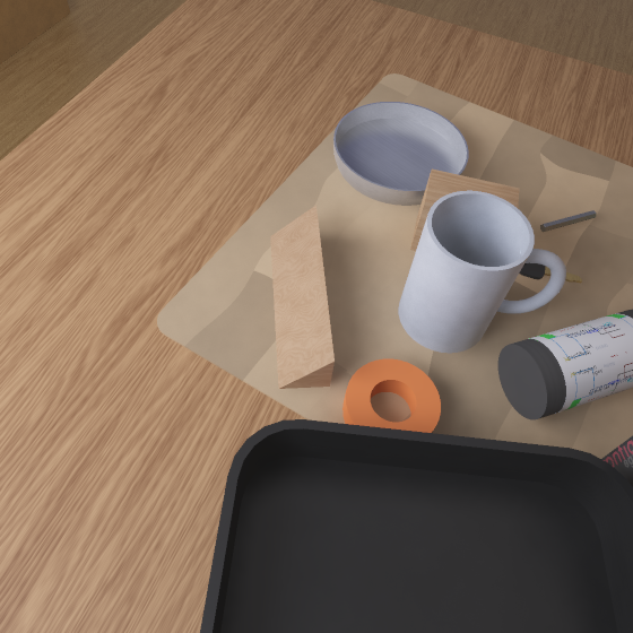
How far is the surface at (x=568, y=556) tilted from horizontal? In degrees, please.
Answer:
roughly 0 deg
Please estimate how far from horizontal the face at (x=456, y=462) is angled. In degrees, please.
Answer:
roughly 90 deg
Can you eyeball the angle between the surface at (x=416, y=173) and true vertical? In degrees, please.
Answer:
roughly 90 deg
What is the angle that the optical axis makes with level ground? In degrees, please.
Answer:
roughly 56 deg
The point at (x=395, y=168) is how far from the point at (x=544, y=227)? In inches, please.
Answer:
roughly 5.8 inches
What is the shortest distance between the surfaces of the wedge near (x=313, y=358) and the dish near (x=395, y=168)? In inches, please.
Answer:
roughly 2.6 inches
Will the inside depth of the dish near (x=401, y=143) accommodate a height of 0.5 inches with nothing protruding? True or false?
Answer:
true
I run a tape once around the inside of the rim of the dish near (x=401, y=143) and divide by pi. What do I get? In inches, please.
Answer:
roughly 4.9 inches
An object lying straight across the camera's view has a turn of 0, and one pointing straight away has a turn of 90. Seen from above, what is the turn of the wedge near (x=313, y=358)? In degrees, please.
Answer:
roughly 85 deg
